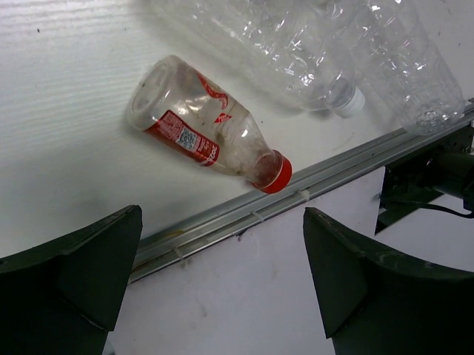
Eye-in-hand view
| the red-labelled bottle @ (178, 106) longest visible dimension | 0.147 meters |
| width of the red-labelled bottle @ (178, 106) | 0.055 meters |
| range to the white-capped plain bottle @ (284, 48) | 0.265 meters |
